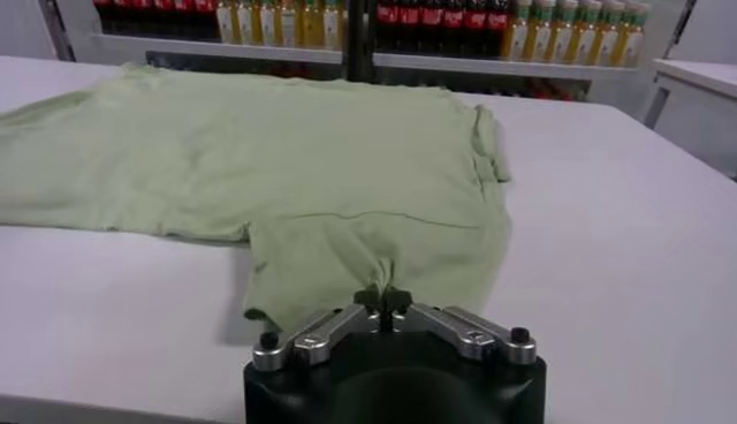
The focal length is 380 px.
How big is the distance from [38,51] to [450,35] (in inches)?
87.42

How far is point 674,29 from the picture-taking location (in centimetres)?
110.5

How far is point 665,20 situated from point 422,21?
0.748 metres

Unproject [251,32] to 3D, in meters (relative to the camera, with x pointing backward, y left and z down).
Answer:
(-1.268, 0.400, -0.623)

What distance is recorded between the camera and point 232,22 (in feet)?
4.103

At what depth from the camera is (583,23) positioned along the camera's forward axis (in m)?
1.213

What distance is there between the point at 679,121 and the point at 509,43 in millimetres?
1413

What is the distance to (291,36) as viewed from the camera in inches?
49.92

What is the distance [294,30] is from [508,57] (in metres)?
0.715

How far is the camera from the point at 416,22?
46.91 inches

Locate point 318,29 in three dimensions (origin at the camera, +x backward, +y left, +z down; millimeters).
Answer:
(-1255, 174, -627)

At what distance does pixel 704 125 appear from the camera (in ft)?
6.545

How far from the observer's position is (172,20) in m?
1.282

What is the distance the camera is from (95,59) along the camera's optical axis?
137.2 cm

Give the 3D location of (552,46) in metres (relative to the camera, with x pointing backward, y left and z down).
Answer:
(-1.237, -0.595, -0.564)

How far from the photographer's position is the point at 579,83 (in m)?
1.313
